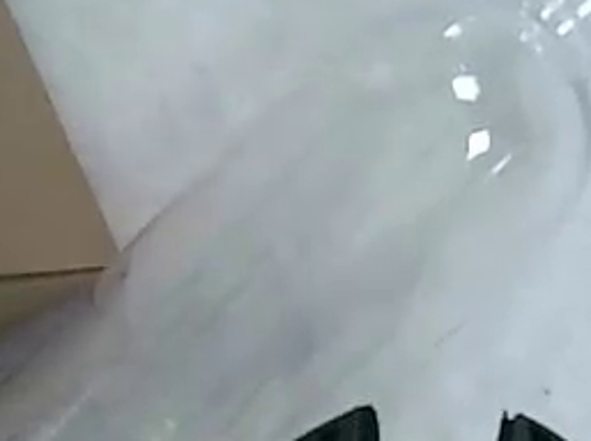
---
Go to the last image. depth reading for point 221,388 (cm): 19.7
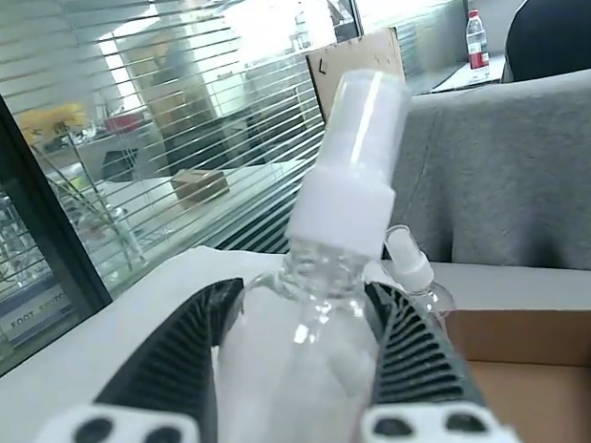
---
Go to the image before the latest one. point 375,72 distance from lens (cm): 19.3
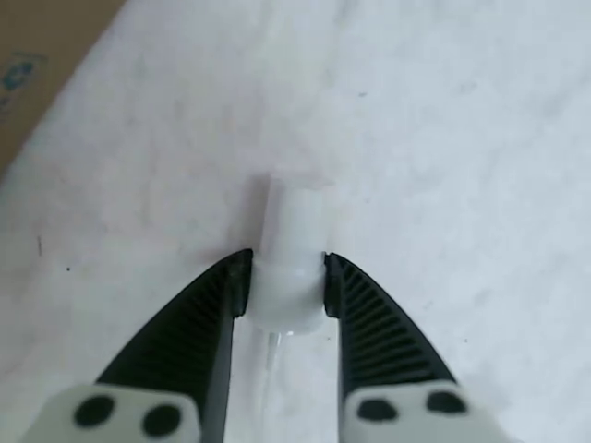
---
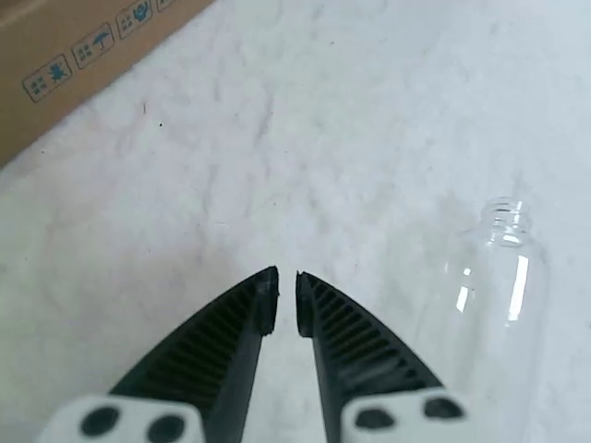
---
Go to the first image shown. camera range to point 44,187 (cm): 18.6
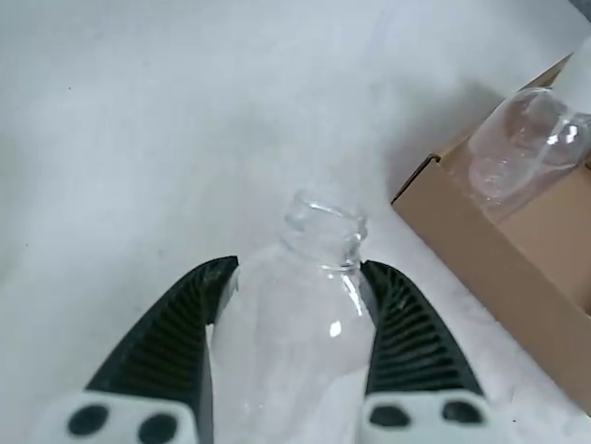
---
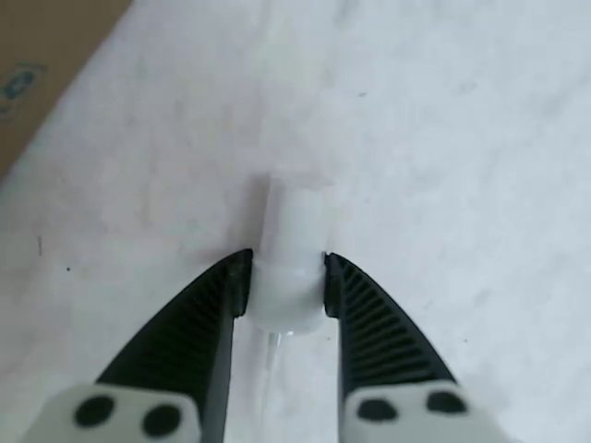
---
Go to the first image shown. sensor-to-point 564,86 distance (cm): 18.5
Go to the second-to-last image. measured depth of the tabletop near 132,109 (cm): 27.8
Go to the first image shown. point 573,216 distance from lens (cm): 18.2
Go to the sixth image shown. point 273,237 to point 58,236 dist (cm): 7.1
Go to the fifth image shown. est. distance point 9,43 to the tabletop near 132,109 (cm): 9.1
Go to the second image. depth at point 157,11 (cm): 89.9
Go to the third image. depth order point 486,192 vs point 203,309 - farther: point 486,192
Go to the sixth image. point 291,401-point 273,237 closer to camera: point 273,237
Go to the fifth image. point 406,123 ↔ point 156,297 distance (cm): 23.0
